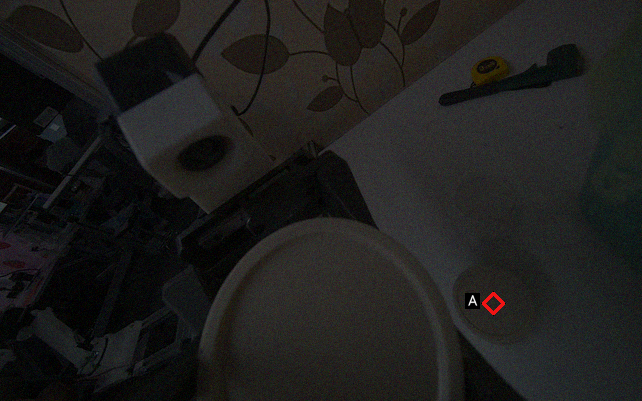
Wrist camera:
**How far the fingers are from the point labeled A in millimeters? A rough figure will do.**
I estimate 266 millimetres.

